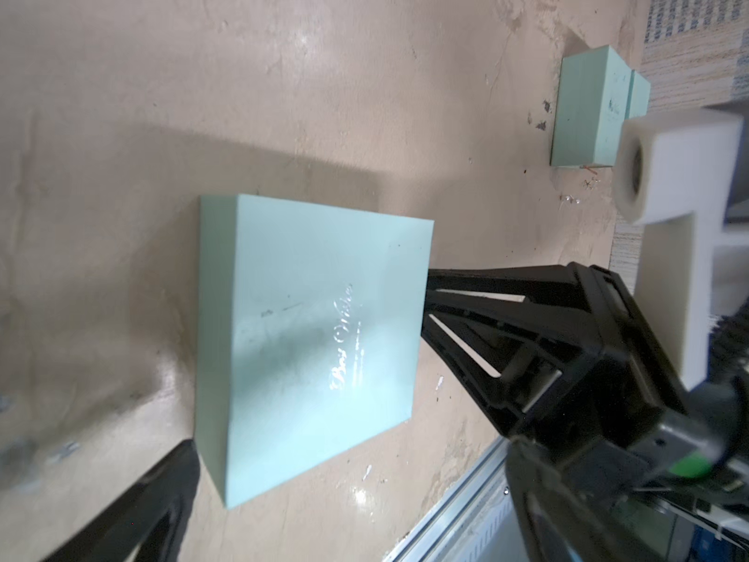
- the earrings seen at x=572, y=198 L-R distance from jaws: Right 24.7 centimetres
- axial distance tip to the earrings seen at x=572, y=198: 29.0 centimetres
